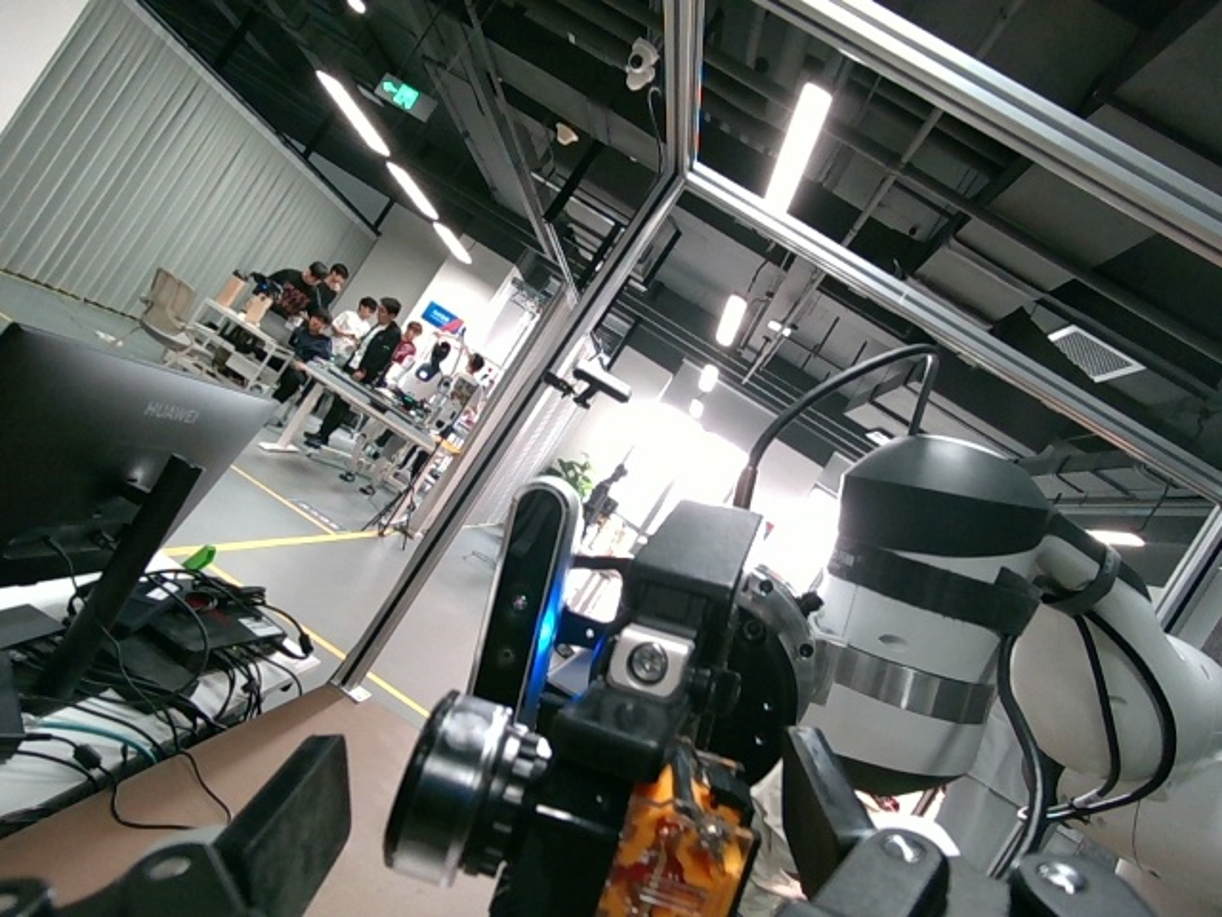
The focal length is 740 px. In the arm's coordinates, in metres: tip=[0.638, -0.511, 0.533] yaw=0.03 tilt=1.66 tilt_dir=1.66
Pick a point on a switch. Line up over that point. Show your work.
Switch: at (678, 864)
Where the gripper would land: (571, 746)
Offset right in the image ~ 0.029 m
Offset up in the image ~ -0.016 m
Image right, in the arm's axes = (cos(yaw), sin(yaw)) = (cos(0.03), sin(0.03)) = (1.000, 0.030)
Image up, in the arm's axes = (-sin(yaw), cos(yaw)) = (-0.030, 1.000)
Move = offset right * image right + offset up * image up = 0.029 * (1.000, 0.030) + (-0.016) * (-0.030, 1.000) = (0.029, -0.015) m
New position = tip + move = (0.638, -0.511) + (0.029, -0.015) = (0.667, -0.526) m
Length of the move = sqrt(0.029**2 + (-0.015)**2) = 0.033 m
Lined up already (within 0.02 m)? 0.033 >= 0.02, so no
